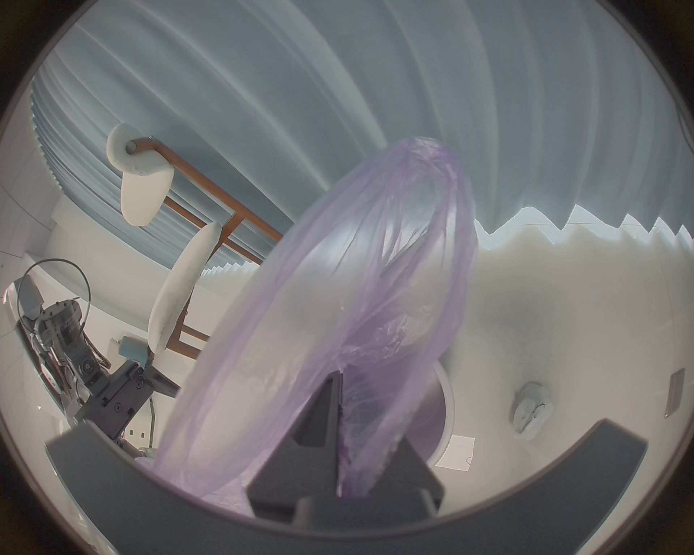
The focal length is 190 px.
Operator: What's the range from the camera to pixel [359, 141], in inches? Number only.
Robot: 15.1
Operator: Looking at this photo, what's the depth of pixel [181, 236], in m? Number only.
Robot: 0.895
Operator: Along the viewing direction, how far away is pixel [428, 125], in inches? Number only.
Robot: 11.7
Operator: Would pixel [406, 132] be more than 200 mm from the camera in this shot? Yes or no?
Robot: Yes
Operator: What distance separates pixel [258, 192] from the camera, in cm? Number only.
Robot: 56.5
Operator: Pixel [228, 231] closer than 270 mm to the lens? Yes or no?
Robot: No
